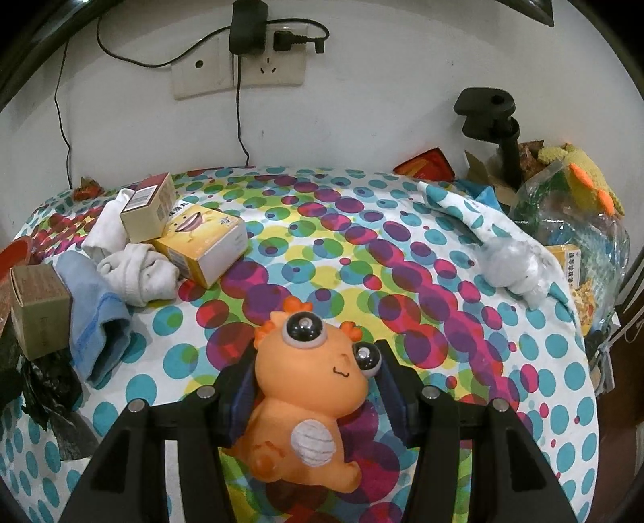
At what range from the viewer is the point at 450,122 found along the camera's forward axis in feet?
0.845

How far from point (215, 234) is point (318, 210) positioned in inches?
4.40

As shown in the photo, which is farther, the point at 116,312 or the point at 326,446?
the point at 116,312

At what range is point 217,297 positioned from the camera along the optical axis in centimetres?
16.3

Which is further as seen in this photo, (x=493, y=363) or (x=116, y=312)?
(x=493, y=363)

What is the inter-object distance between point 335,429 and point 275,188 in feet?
0.827

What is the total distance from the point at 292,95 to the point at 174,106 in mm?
161

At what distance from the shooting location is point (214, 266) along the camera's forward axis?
162 millimetres

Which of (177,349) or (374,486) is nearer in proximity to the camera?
(374,486)

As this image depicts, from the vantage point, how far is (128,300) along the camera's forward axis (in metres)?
0.137

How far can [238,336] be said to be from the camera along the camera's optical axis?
0.143 metres

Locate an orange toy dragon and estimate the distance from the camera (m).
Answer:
(306, 402), 0.082 m

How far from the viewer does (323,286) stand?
173 millimetres

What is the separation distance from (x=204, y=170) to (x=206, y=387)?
31.8 cm

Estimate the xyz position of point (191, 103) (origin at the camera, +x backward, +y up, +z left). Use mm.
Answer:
(-231, 227, 164)

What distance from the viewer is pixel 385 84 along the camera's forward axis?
229 mm

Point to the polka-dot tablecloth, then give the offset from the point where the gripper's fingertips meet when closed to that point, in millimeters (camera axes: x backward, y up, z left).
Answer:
(362, 258), offset (-65, 52, -35)

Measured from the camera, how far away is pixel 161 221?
0.158 m

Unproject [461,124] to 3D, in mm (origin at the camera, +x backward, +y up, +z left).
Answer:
(-257, 217, -204)
